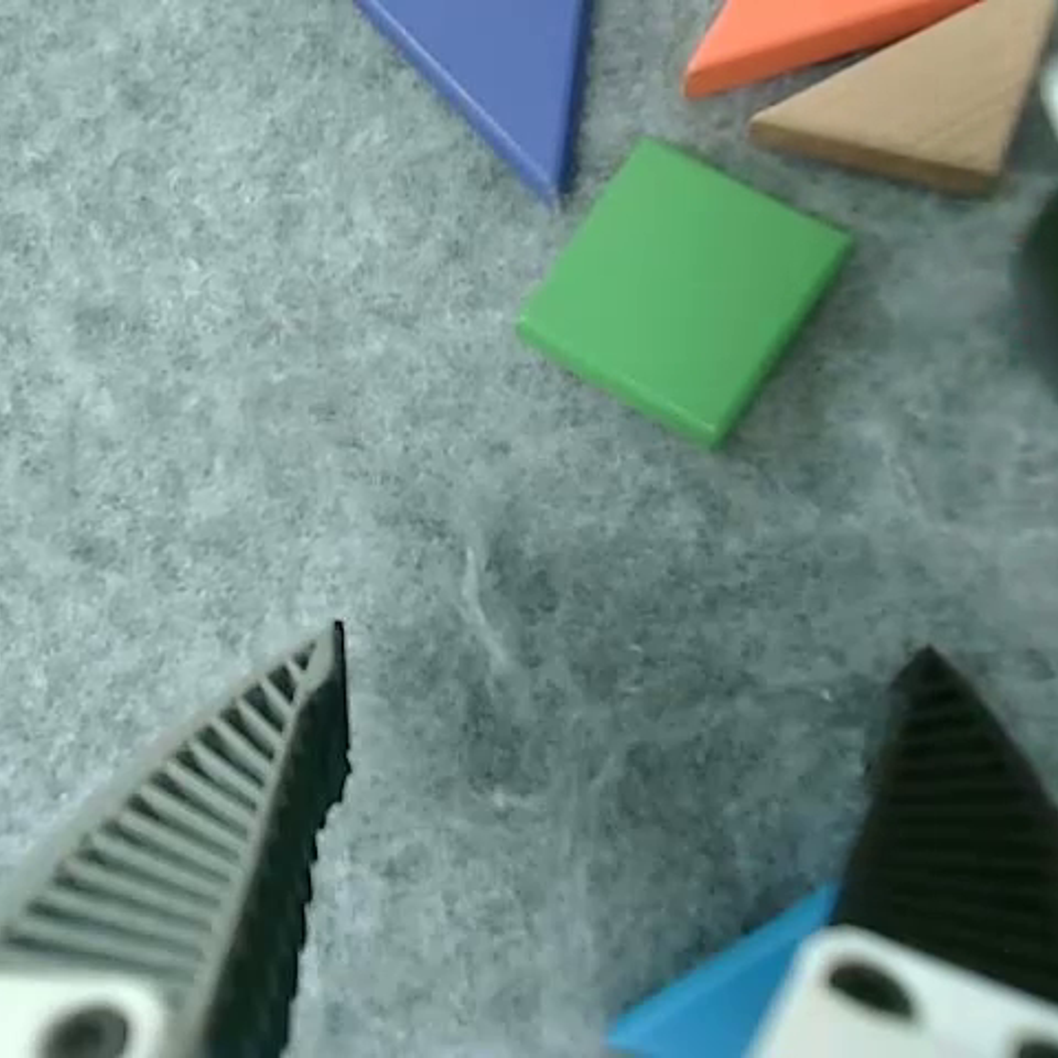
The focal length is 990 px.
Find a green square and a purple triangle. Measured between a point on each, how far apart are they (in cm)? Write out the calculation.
Green square: at (688, 276), depth ≈ 14.3 cm
Purple triangle: at (501, 56), depth ≈ 15.7 cm
Gap in the image plane ≈ 4.6 cm
Depth gap = 15.7 - 14.3 = 1.4 cm
Total distance = √(gap in the image plane² + depth gap²) = √(4.6² + 1.4²) = 4.8 cm
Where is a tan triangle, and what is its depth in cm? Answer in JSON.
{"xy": [922, 111], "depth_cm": 14.0}
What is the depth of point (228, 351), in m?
0.171
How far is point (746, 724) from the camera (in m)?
0.140
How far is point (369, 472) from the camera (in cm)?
16.1
